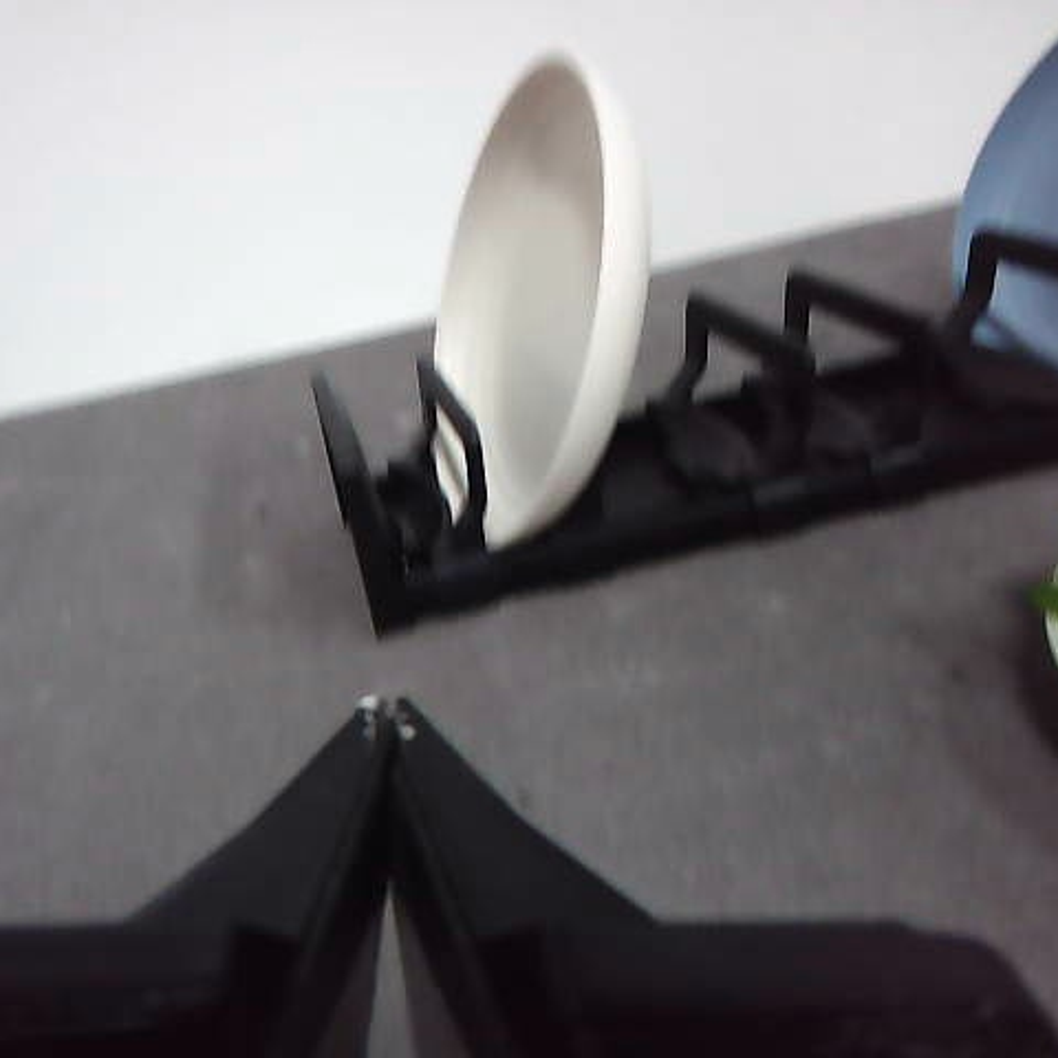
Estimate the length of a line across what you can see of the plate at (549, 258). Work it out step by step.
Physical size ≈ 17.4 cm
Edges: (500, 545), (583, 72)
Size in the image = √((583 - 500)² + (545 - 72)²) = 480 px
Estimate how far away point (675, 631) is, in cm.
37.4
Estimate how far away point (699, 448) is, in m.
0.459
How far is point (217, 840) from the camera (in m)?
0.322
